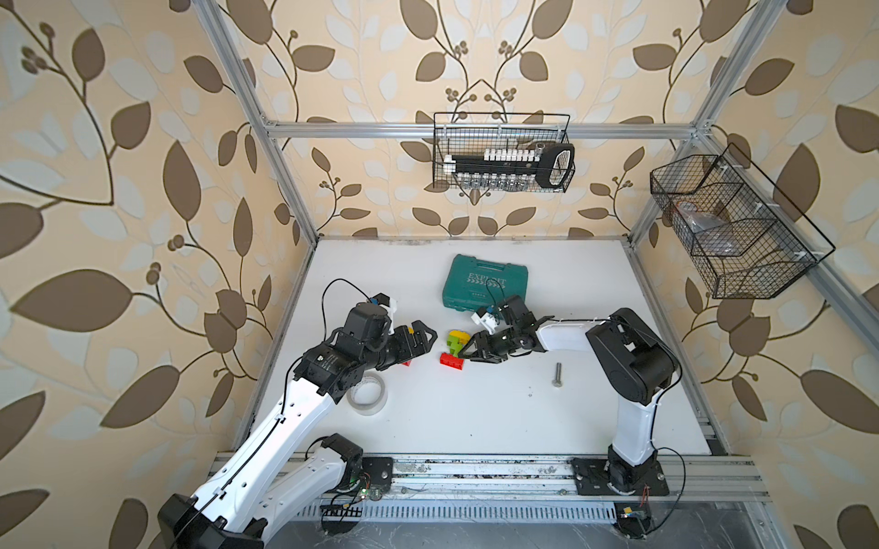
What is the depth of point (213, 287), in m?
0.77
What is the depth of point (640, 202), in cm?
114.1
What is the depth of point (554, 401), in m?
0.88
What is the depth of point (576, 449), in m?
0.80
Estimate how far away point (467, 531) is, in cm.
69.5
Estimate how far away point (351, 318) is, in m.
0.56
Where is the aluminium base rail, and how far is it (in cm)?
(417, 478), 76.6 cm
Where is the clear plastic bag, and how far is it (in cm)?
(713, 234), 71.0 cm
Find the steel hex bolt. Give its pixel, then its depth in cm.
(557, 382), 88.1 cm
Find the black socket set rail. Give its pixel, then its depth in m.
(551, 164), 0.850 m
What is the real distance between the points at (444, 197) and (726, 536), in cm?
107.8
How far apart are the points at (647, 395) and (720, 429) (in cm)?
57.1
